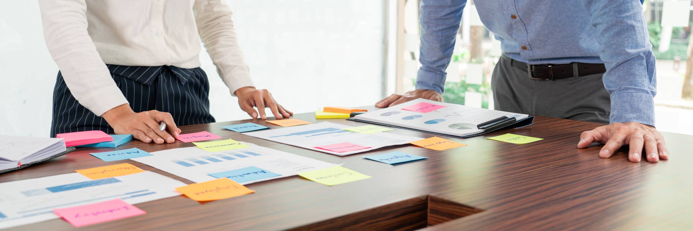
Length of the straight line joining the white paper document seen at (x=330, y=137) and the green sticky note seen at (x=515, y=139), in cm? Just the number. 29.9
Quick one: depth of the white paper document seen at (x=330, y=137), in cm? Just the number. 115.7
Who's closer to the camera, the green sticky note seen at (x=515, y=139) or the blue sticky note seen at (x=245, y=174)? blue sticky note
How much distance separates the camera from the pink sticky note seen at (x=97, y=212), in cm? Just the number. 74.6
